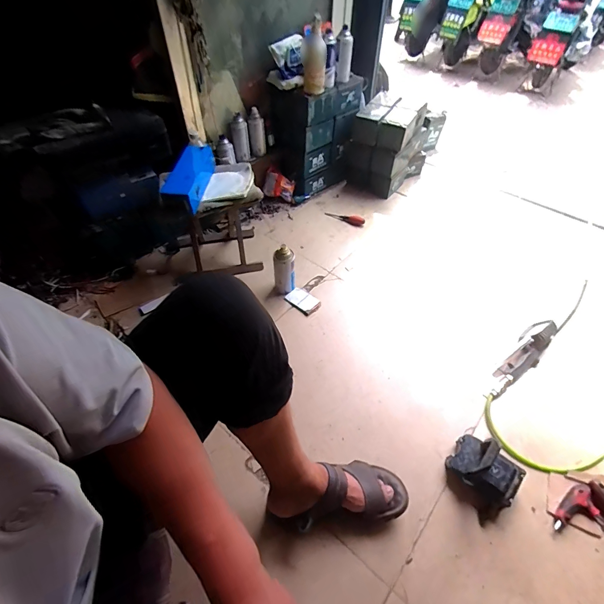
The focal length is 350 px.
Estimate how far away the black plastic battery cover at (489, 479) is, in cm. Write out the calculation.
Edges: (456, 440), (510, 504)
Real size ≈ 17.3 cm
Apparent size = √((510 − 456)² + (504 − 440)²) = 84 px
Depth = focal length × real size / apparent size = 350 × 17.3 / 84 = 72.1 cm
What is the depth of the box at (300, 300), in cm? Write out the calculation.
Edges: (290, 291), (316, 310)
Real size ≈ 10.1 cm
Apparent size = √((316 − 290)² + (310 − 291)²) = 32 px
Depth = focal length × real size / apparent size = 350 × 10.1 / 32 = 110.5 cm
